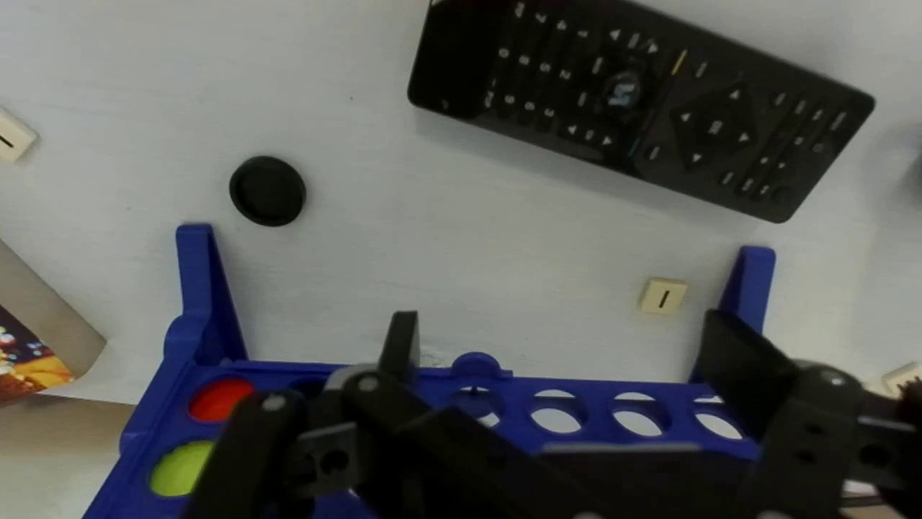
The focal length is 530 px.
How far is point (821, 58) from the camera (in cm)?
20.2
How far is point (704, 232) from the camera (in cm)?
24.6
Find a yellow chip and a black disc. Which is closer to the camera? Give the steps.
Yellow chip: pixel (181, 468), depth ≈ 19.2 cm
Black disc: pixel (268, 192), depth ≈ 23.5 cm
Comparison: 19.2 < 23.5
Closer: yellow chip
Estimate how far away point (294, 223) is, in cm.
24.9
